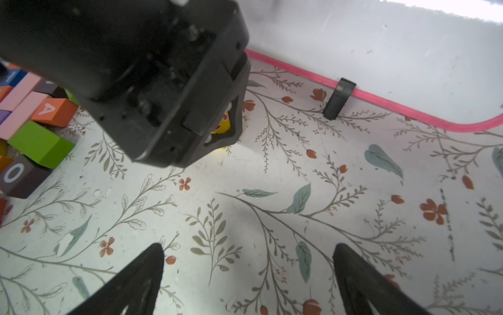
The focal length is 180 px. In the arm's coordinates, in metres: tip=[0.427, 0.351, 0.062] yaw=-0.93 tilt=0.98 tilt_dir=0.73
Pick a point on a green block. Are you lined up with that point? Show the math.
Green block: at (48, 154)
Going straight down, the gripper lands at: (257, 257)
Offset right in the picture ≈ -0.206 m
Offset up in the picture ≈ 0.082 m
Picture right, in the arm's axes = (cos(yaw), sin(yaw)) = (cos(-0.93), sin(-0.93)) = (0.598, -0.802)
Picture up, in the arm's axes = (-sin(yaw), cos(yaw)) = (0.802, 0.598)
Move = offset right × picture right + offset up × picture up = -0.206 × (0.598, -0.802) + 0.082 × (0.802, 0.598) = (-0.057, 0.214) m
Goal = tip + move = (0.427, 0.351) + (-0.057, 0.214) = (0.370, 0.565) m
Distance to move = √((-0.057)² + 0.214²) = 0.221 m
Lined up (within 0.02 m)? 0.221 ≥ 0.02, so no
